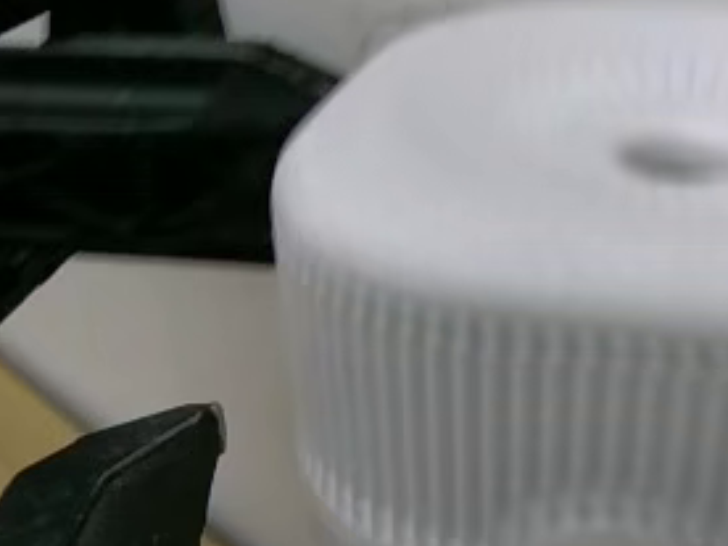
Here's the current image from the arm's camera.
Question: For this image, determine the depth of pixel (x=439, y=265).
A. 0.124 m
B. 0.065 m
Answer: B.

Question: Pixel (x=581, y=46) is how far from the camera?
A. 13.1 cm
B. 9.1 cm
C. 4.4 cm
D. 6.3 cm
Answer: B.

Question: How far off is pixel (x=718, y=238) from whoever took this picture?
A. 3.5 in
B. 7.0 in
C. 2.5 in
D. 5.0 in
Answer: C.

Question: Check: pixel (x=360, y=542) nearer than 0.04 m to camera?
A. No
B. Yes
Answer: A.

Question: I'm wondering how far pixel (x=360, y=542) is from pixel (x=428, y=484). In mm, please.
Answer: 10 mm

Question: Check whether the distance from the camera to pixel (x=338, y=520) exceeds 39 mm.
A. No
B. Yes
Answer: B.

